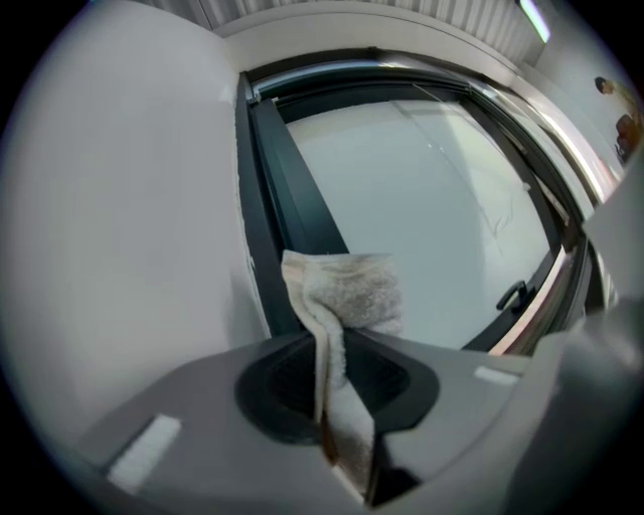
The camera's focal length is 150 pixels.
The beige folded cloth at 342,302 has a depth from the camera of 10.1 centimetres.
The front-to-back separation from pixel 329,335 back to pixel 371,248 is 14.8 centimetres.
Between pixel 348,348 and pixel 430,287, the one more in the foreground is pixel 348,348.
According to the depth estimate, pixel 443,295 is 21.6 centimetres from the camera.
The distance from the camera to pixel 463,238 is 23.1 centimetres.
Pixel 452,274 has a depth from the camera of 22.1 centimetres.
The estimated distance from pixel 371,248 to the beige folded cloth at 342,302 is 15.9 centimetres.
